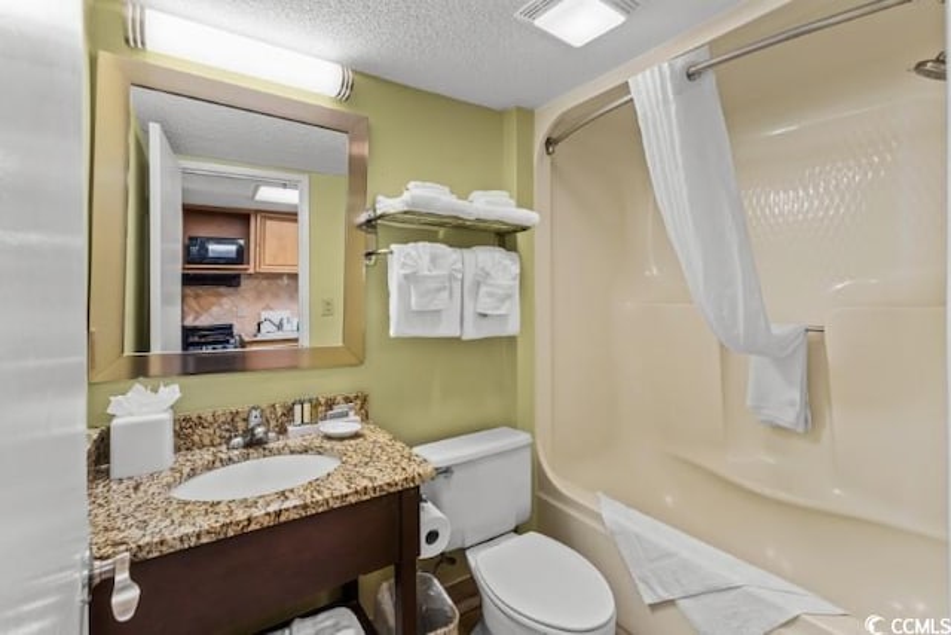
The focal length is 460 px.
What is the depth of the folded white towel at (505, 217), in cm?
181.9
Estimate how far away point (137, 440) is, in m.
1.24
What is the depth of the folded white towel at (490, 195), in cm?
186.1
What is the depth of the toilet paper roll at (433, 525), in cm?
146.4
